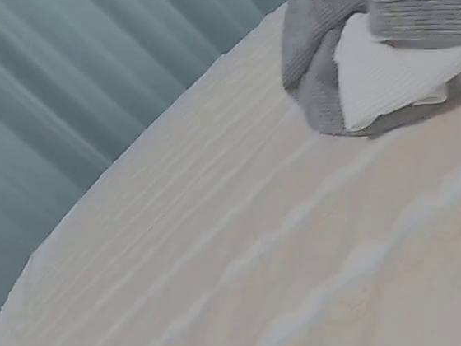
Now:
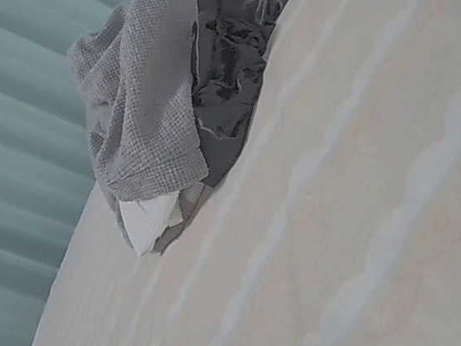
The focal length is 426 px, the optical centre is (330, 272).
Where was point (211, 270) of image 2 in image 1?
out of view
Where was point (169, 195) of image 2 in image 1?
out of view
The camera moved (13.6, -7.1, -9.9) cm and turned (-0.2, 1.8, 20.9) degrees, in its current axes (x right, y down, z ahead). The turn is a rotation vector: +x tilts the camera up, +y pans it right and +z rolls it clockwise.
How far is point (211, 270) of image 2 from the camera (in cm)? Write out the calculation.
Match in image 1: out of view, so can't triangulate
Estimated depth ≈ 26.5 cm
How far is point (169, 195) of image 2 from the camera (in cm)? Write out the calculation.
Match in image 1: out of view, so can't triangulate
Estimated depth ≈ 29.1 cm
